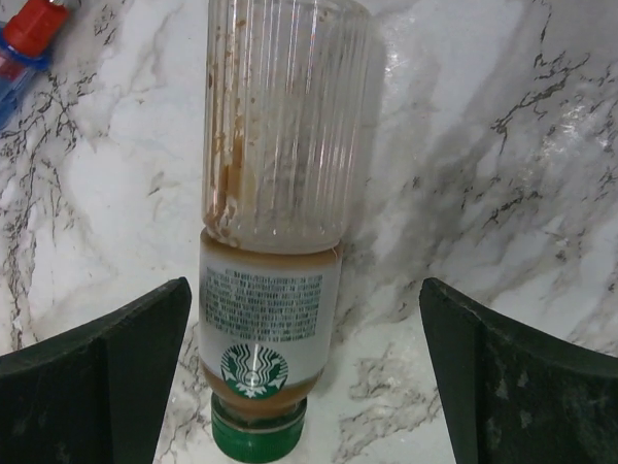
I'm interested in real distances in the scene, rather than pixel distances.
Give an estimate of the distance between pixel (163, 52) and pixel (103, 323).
About 12.2cm.

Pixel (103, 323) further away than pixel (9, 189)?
No.

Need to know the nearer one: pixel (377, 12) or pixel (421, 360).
Pixel (377, 12).

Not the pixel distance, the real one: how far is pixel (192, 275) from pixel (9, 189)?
About 11.1cm.

